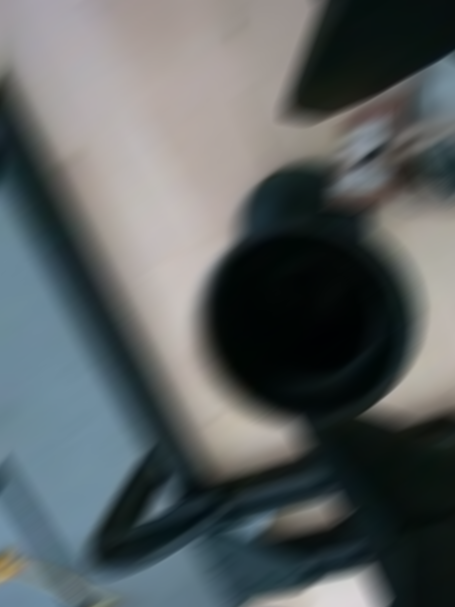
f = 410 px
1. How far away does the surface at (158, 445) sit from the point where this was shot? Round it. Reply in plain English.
The surface at (158, 445) is at a depth of 0.25 metres.
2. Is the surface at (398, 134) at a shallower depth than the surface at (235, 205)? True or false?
true
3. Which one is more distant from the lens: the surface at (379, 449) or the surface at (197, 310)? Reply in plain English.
Of the surface at (379, 449) and the surface at (197, 310), the one sitting further away is the surface at (197, 310).
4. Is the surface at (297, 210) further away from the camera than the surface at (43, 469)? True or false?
false
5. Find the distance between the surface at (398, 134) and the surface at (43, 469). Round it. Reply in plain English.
A straight line from the surface at (398, 134) to the surface at (43, 469) would be 1.54 metres long.
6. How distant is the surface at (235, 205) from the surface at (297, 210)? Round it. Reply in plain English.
The vector from the surface at (297, 210) to the surface at (235, 205) has a length of 0.03 metres.
